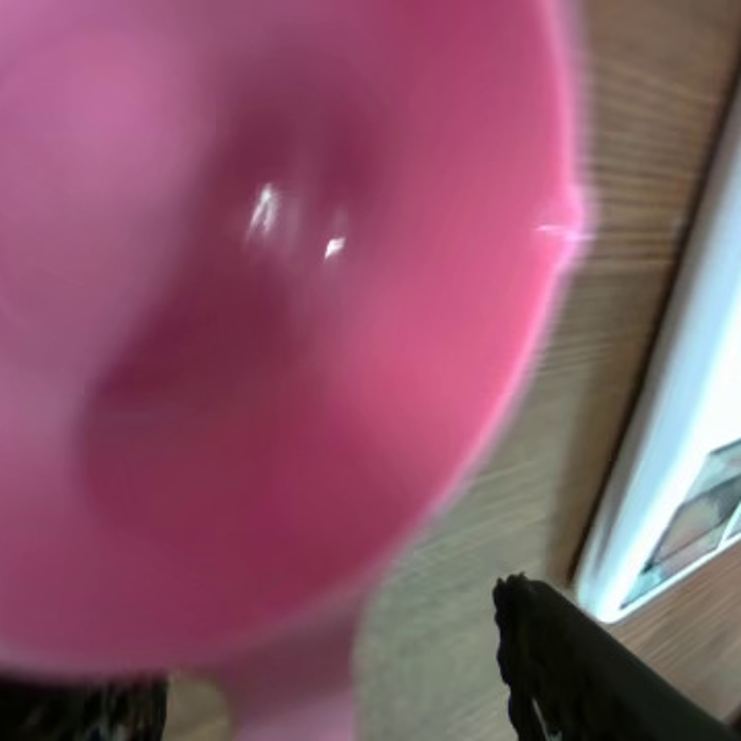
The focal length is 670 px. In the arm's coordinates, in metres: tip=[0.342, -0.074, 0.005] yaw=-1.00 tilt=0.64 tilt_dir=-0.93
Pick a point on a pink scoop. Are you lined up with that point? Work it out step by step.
Pink scoop: pixel (134, 248)
Where the gripper would land if lowered vertically: (267, 533)
Error right in the picture ≈ -0.017 m
Error up in the picture ≈ 0.051 m
Picture right, in the arm's axes = (cos(yaw), sin(yaw)) = (cos(-1.00), sin(-1.00)) = (0.540, -0.841)
Picture up, in the arm's axes = (-sin(yaw), cos(yaw)) = (0.841, 0.540)
Move = error right × picture right + error up × picture up = -0.017 × (0.540, -0.841) + 0.051 × (0.841, 0.540) = (0.034, 0.042) m
Target = tip + move = (0.342, -0.074) + (0.034, 0.042) = (0.376, -0.032) m
Distance to move = √(0.034² + 0.042²) = 0.054 m
Lined up (within 0.02 m)? 0.054 ≥ 0.02, so no
